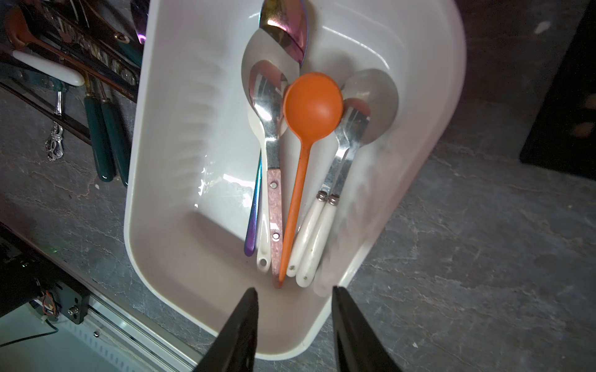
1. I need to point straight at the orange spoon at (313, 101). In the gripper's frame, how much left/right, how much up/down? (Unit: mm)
right by 12 millimetres, up by 71 millimetres
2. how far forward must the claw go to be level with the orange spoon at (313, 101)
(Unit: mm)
89 millimetres
